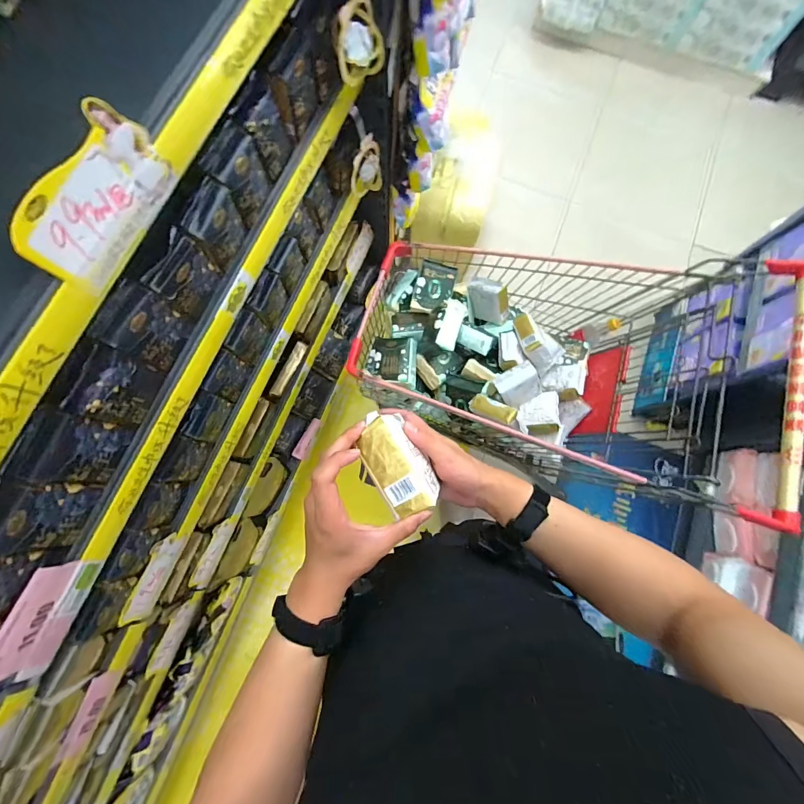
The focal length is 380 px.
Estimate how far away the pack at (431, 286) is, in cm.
92.0
